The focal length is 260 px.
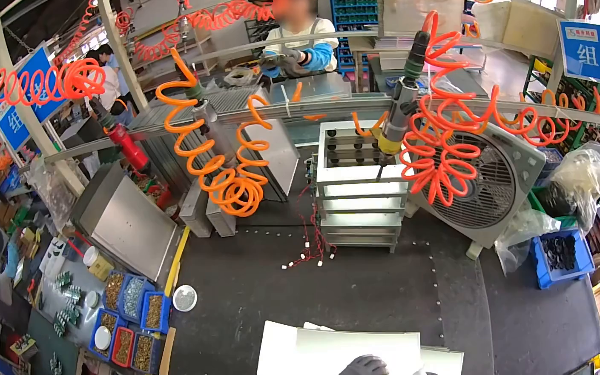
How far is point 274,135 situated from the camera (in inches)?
41.02

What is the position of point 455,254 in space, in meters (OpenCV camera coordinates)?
(0.524, 0.227, 0.755)

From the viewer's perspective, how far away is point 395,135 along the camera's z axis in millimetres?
410

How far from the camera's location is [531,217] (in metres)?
0.611

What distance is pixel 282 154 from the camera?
3.454 ft

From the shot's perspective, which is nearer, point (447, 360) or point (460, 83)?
point (447, 360)

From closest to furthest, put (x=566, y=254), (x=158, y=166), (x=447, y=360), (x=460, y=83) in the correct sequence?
1. (x=447, y=360)
2. (x=566, y=254)
3. (x=158, y=166)
4. (x=460, y=83)

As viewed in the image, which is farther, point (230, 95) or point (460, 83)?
point (460, 83)

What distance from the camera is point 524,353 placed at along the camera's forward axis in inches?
17.58

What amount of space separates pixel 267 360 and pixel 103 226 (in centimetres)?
68.2

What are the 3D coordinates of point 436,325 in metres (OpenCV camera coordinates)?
(0.394, 0.407, 0.611)

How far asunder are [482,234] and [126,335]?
1294 mm

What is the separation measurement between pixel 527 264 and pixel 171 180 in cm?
148.6

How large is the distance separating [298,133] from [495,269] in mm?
1072

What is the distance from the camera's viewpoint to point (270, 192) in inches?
40.99

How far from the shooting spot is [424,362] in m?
0.501

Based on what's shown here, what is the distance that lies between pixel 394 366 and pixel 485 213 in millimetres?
519

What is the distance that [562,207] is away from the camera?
54.8 cm

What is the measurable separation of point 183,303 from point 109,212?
0.408 meters

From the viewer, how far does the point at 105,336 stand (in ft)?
2.151

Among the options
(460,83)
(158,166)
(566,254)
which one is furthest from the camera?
(460,83)

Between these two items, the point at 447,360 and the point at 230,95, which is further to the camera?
the point at 230,95

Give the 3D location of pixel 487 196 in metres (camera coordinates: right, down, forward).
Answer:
(0.548, 0.021, 0.623)
